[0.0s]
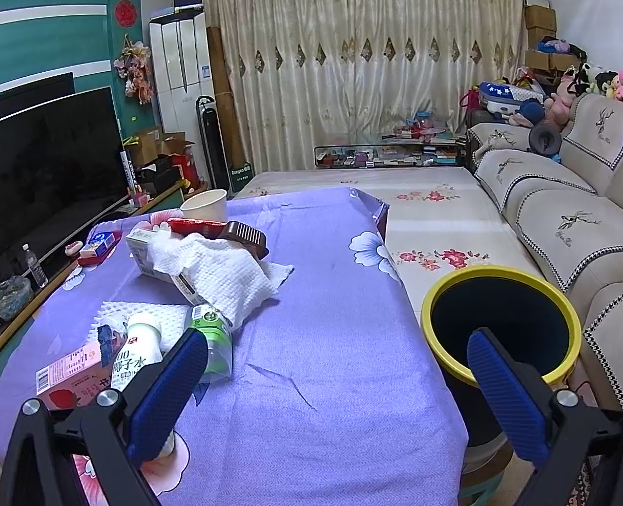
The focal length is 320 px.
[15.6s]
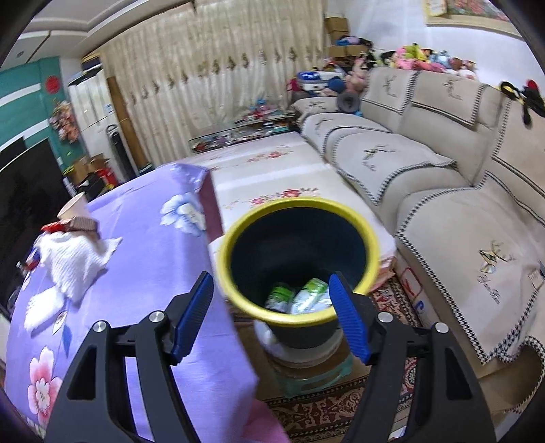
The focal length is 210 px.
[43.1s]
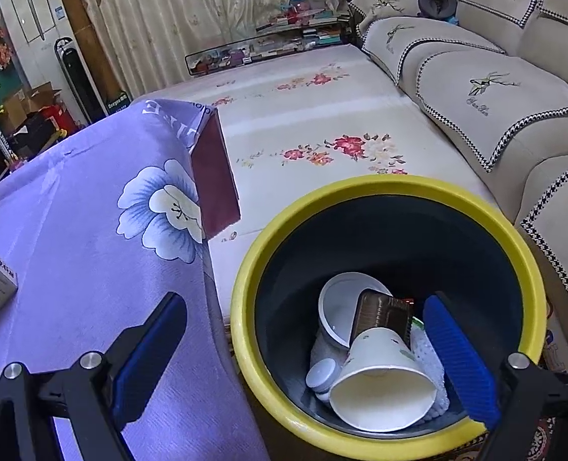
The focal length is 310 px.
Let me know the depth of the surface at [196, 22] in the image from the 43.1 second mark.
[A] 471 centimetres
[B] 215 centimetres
B
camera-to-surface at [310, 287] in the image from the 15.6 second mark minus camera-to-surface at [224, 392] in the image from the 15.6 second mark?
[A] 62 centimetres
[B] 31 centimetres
B
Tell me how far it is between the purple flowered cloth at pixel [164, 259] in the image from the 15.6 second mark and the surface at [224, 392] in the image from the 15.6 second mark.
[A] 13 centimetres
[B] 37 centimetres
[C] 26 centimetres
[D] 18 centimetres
D
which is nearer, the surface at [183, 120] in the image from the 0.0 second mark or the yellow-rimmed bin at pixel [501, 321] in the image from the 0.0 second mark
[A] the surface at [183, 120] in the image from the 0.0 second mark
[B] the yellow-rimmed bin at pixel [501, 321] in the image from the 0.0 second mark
B
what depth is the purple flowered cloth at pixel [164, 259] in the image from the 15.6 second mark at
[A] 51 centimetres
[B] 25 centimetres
B
